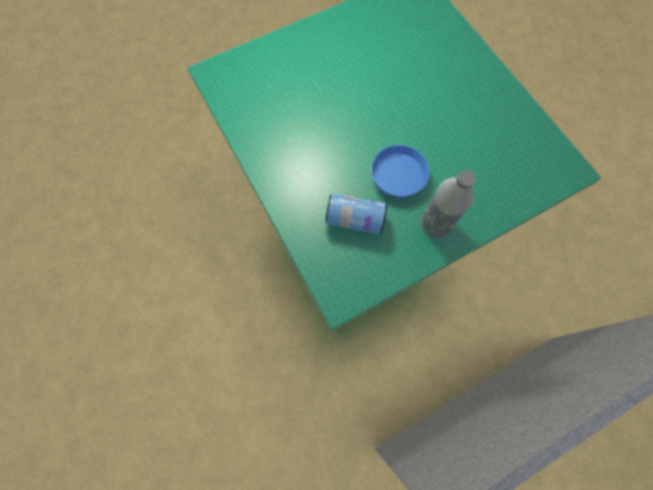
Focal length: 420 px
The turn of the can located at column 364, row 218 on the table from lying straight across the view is 12 degrees.
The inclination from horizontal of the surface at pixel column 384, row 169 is 1 degree.
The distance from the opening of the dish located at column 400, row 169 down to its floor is 25 mm.
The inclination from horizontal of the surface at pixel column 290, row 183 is 0 degrees.
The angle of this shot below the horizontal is 71 degrees.
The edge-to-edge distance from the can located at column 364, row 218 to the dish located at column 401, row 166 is 30 mm.
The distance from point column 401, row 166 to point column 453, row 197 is 235 mm.
